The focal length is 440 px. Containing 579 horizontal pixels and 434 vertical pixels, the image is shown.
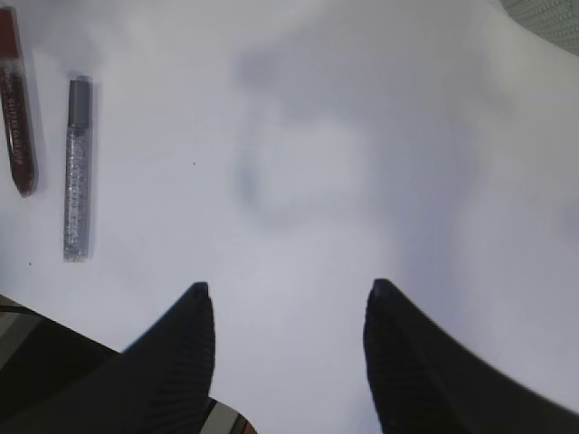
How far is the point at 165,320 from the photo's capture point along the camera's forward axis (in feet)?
0.312

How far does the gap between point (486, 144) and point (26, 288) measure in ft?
1.161

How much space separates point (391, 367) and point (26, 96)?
1.071 feet

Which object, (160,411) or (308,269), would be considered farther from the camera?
(308,269)

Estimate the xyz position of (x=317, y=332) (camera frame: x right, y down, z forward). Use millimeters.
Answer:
(20, 99, 333)

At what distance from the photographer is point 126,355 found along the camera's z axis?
0.082 metres

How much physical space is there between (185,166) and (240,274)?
8.9cm

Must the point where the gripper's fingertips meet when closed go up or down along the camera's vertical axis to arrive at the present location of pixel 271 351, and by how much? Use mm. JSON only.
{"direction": "down", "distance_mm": 89}

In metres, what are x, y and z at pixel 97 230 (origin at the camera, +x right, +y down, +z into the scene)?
(-0.144, 0.022, 0.331)

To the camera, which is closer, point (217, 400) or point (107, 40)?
point (107, 40)

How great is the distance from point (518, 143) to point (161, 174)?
0.254 metres

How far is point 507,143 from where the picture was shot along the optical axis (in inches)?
12.24

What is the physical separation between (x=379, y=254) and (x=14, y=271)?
0.898 ft

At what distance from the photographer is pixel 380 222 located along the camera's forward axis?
32.1 centimetres

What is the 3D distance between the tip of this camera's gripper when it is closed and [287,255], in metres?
0.207

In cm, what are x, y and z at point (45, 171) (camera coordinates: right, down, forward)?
(-18.0, -2.1, 32.7)

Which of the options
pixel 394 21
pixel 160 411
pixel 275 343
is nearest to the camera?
pixel 160 411

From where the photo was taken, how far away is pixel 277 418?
342 mm

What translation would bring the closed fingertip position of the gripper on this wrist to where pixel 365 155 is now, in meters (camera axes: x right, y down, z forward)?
(0.054, -0.057, 0.195)

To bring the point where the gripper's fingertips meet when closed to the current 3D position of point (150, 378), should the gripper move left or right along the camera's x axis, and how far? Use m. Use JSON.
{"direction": "left", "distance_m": 0.022}

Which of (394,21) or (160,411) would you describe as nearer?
(160,411)

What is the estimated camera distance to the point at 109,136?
0.322 m

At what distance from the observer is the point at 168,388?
0.080m

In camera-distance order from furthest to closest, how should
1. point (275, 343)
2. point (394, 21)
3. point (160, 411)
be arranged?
point (275, 343)
point (394, 21)
point (160, 411)

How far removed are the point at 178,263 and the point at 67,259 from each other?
0.080 meters

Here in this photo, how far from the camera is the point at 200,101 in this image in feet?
1.039

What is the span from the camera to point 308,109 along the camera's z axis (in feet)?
1.032
